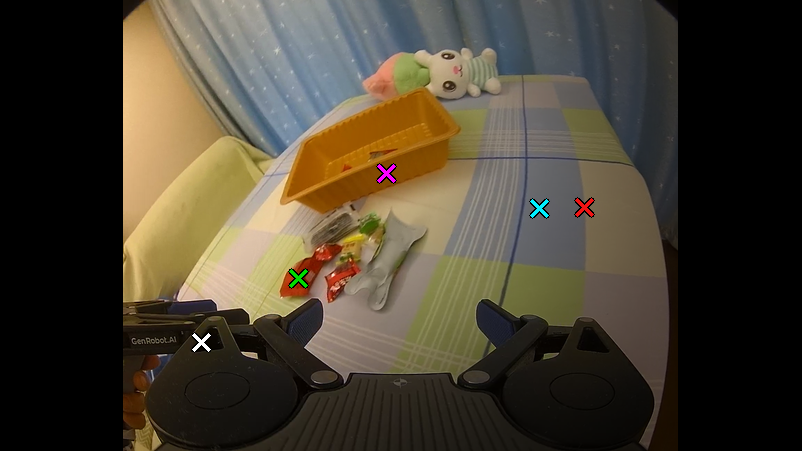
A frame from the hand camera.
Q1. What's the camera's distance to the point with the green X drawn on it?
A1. 29.6 cm

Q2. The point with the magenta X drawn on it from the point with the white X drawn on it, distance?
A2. 32.1 cm

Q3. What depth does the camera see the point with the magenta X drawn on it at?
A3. 35.4 cm

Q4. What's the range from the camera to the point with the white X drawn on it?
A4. 6.2 cm

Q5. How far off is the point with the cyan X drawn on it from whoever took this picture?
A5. 26.1 cm

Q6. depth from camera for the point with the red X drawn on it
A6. 23.5 cm

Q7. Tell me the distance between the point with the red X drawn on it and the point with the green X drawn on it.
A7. 34.5 cm

